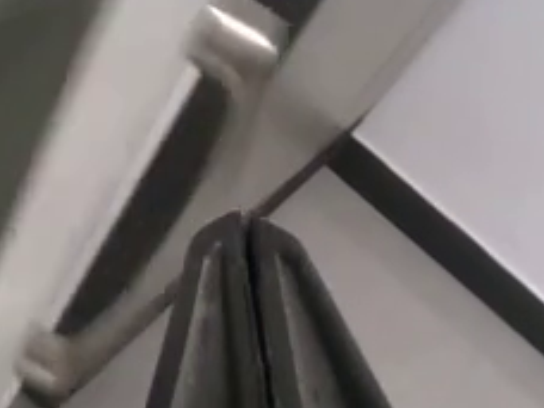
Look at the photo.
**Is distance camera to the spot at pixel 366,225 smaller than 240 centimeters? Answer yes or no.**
yes

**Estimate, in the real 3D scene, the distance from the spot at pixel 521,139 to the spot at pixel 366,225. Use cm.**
29

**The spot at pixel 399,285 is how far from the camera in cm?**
135

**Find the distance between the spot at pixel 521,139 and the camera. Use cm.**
127

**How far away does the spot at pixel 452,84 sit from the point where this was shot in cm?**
128

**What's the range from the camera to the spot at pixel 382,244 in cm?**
139

